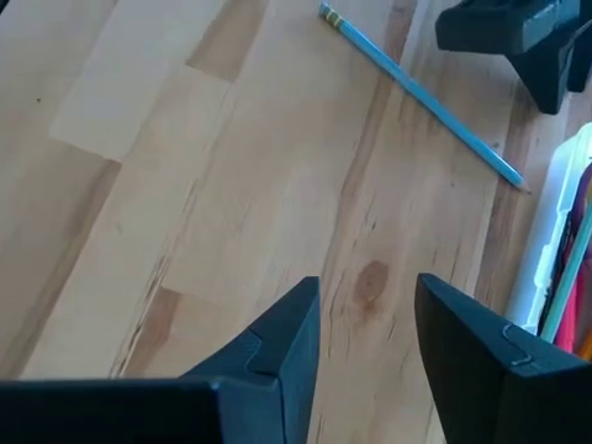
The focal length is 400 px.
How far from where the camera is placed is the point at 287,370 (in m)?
0.063

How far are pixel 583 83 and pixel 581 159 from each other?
0.073 metres

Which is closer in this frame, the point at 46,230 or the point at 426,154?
the point at 46,230

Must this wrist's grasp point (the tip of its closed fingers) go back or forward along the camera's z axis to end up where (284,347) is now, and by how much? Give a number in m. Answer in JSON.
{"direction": "back", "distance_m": 0.041}

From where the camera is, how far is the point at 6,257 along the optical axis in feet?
0.681

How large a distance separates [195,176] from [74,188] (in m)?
0.062

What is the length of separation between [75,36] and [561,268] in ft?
1.049

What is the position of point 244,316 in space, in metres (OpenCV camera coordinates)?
(-0.027, 0.050, 0.217)

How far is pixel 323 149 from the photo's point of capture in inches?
9.60

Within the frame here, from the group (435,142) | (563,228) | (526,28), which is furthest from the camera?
(435,142)

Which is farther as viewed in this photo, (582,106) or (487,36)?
(582,106)

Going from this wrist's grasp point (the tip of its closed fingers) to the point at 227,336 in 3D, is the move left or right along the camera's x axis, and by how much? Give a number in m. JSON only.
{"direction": "left", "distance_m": 0.054}

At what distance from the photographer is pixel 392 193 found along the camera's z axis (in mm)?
244

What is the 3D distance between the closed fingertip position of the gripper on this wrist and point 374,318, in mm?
127

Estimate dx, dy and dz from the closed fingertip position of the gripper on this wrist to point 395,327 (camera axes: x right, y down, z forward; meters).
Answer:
(0.039, 0.042, 0.119)

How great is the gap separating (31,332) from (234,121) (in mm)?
150

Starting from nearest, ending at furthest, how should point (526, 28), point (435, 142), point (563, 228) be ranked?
point (526, 28)
point (563, 228)
point (435, 142)

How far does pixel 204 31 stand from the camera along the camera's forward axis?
9.82 inches

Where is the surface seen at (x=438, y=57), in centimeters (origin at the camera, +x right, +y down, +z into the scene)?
(9.9, -11.4, 27.1)

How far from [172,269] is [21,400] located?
0.603 feet

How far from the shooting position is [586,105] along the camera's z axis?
11.09 inches

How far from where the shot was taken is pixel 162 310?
0.694 feet

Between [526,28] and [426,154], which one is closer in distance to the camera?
[526,28]

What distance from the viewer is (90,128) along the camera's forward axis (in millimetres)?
227

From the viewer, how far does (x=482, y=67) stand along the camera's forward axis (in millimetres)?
275

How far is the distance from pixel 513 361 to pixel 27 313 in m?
0.220

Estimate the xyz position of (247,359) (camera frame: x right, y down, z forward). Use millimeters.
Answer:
(-8, 22, 63)
